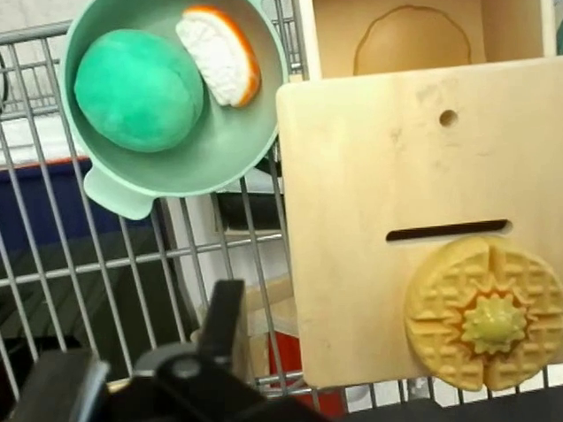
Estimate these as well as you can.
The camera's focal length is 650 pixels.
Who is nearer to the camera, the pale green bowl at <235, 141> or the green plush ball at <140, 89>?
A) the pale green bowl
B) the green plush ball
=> B) the green plush ball
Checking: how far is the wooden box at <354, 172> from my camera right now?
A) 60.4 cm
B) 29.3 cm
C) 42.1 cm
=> B) 29.3 cm
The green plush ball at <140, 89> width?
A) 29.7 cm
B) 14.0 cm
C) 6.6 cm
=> C) 6.6 cm
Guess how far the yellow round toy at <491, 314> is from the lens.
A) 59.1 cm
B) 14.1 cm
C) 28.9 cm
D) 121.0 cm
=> C) 28.9 cm
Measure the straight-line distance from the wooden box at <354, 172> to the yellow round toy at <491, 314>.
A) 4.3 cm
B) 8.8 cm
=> B) 8.8 cm
